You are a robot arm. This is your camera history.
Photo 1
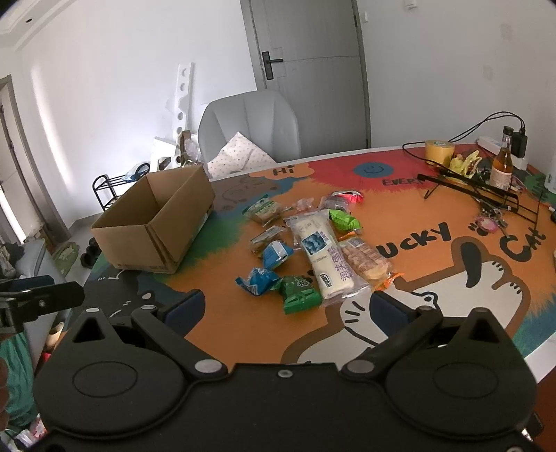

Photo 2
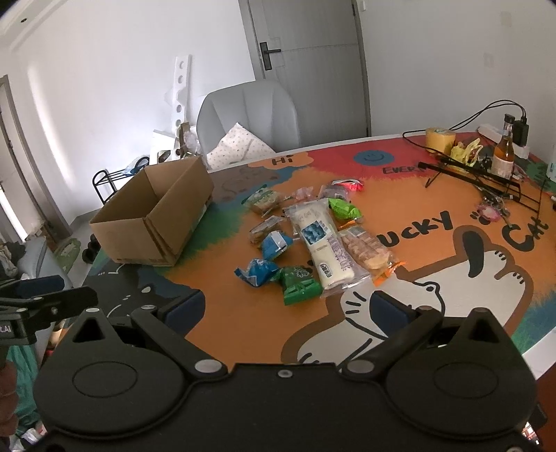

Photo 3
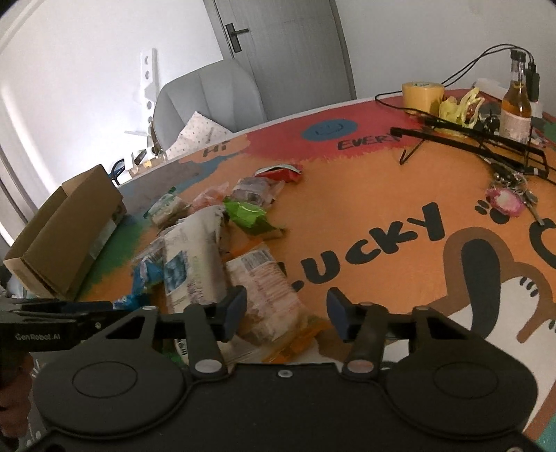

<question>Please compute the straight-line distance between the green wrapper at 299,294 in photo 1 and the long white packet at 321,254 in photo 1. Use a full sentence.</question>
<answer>The estimated distance from the long white packet at 321,254 in photo 1 to the green wrapper at 299,294 in photo 1 is 6.0 cm.</answer>
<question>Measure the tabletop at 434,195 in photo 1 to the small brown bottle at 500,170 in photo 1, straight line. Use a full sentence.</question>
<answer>The 3D distance between the tabletop at 434,195 in photo 1 and the small brown bottle at 500,170 in photo 1 comes to 17.8 cm.</answer>
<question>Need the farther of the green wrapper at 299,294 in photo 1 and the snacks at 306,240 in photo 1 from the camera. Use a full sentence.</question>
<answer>Checking the green wrapper at 299,294 in photo 1 against the snacks at 306,240 in photo 1, the farther from the camera turns out to be the snacks.</answer>
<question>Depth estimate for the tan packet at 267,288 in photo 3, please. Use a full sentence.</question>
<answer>The estimated depth of the tan packet at 267,288 in photo 3 from the camera is 17.4 cm.</answer>
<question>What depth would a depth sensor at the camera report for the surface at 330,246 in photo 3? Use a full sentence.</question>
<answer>The picture puts the surface at 330,246 in photo 3 at a depth of 22.0 cm.</answer>
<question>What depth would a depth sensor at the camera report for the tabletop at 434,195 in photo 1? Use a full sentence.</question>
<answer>The estimated depth of the tabletop at 434,195 in photo 1 from the camera is 44.8 cm.</answer>
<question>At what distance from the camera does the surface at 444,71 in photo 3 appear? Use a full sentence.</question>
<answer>Along the camera's viewing axis, the surface at 444,71 in photo 3 is 69.5 cm out.</answer>
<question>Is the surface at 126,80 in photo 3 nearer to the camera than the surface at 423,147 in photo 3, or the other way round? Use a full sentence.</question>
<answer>Depth-wise, of the surface at 423,147 in photo 3 and the surface at 126,80 in photo 3, the nearer is the surface at 423,147 in photo 3.</answer>
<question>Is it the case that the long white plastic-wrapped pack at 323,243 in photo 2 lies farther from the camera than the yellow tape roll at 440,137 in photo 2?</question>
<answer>no</answer>
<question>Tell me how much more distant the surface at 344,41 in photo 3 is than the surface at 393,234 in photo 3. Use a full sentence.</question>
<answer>Measured from the camera, the surface at 344,41 in photo 3 sits behind the surface at 393,234 in photo 3 by 127.4 cm.</answer>
